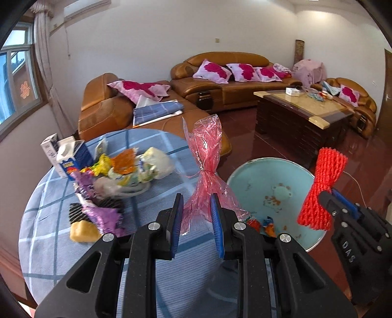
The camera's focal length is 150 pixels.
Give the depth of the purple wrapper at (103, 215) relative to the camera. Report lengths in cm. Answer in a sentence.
In camera coordinates, the purple wrapper at (103, 215) has a depth of 18.4 cm.
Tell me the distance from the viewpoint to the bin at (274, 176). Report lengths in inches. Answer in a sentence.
The bin at (274, 176) has a depth from the camera of 13.2 in.
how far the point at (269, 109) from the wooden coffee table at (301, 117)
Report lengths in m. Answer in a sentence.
The point at (269, 109) and the wooden coffee table at (301, 117) sit about 0.359 m from each other.
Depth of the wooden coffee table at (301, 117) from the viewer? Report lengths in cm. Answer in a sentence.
The distance between the lens and the wooden coffee table at (301, 117) is 92.4 cm.
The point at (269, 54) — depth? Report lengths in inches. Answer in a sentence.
The distance between the lens and the point at (269, 54) is 100.8 in.
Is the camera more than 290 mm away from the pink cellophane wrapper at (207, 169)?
no
